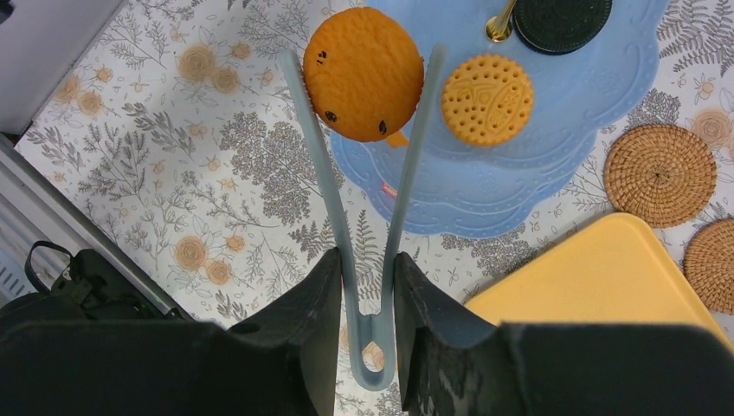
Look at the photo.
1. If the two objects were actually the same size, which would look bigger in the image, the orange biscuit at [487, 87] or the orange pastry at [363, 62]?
the orange pastry
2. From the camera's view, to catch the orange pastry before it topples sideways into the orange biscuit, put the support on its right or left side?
right
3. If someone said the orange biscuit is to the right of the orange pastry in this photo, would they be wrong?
no
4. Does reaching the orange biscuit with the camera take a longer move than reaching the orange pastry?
yes
